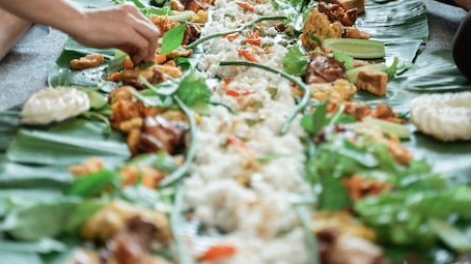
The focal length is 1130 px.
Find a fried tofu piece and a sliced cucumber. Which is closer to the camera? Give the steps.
Fried tofu piece: at (333, 90), depth ≈ 183.1 cm
Sliced cucumber: at (356, 48), depth ≈ 206.0 cm
Depths: 183.1 < 206.0
Closer: fried tofu piece
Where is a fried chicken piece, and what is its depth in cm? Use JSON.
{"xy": [120, 220], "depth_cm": 143.7}
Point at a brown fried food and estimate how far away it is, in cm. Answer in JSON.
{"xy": [158, 137], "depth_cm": 163.8}
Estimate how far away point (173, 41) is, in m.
1.975
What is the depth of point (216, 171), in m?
1.550
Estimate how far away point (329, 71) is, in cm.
189.4
